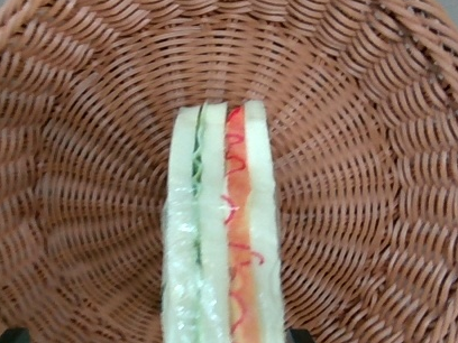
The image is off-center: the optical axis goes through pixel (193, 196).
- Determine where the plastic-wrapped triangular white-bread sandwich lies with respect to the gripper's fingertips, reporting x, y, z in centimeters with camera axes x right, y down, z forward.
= (2.5, -1.8, 2.1)
